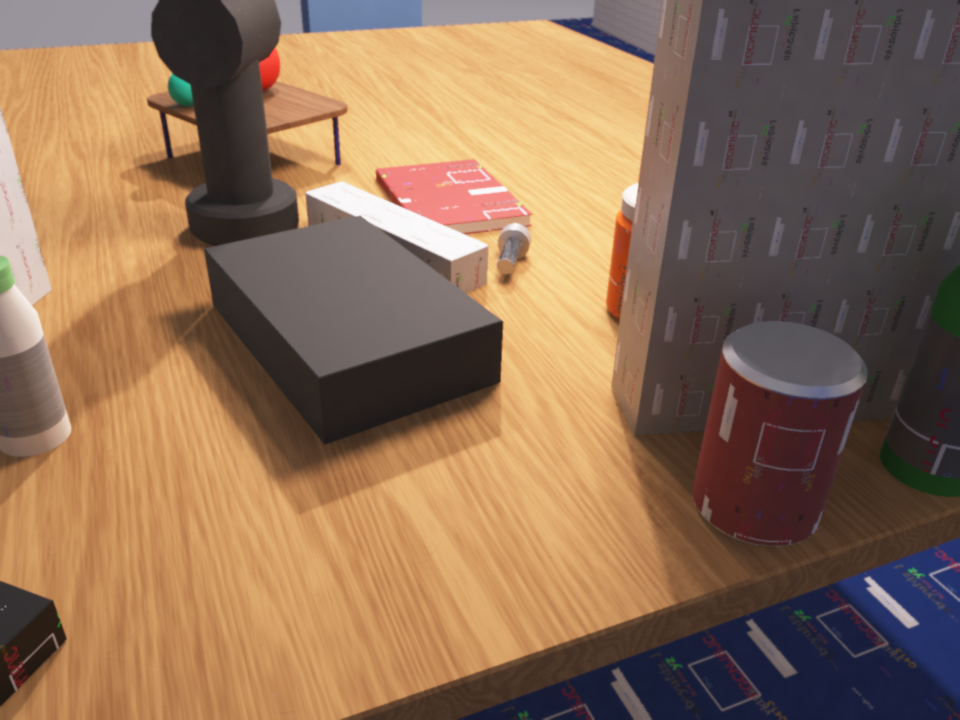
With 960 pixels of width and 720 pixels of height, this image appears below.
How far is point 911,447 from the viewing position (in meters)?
0.51

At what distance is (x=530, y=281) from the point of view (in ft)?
2.45

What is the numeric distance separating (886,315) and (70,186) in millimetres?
819

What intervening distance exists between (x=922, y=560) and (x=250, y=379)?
119.3 centimetres

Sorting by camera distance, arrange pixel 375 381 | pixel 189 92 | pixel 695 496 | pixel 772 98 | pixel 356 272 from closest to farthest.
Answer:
pixel 772 98 < pixel 695 496 < pixel 375 381 < pixel 356 272 < pixel 189 92

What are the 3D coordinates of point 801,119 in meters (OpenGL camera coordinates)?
(0.175, 0.131, -0.453)

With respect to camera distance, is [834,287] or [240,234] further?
[240,234]

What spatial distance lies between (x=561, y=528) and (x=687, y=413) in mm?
131

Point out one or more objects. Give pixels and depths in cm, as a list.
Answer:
- bolt (512,246): 75.6 cm
- can (776,431): 42.9 cm

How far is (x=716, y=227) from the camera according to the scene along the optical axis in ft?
1.58

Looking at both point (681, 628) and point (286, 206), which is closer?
point (681, 628)

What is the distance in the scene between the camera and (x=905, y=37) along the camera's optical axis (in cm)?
43.7

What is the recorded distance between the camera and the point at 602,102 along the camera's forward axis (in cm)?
125.5

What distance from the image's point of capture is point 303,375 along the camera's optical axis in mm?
537

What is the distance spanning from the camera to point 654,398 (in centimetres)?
54.3

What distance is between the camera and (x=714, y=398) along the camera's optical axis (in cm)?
46.1

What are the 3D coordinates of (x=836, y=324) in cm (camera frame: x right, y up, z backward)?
(22.7, 2.3, -53.1)

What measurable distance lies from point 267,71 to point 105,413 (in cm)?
53.8
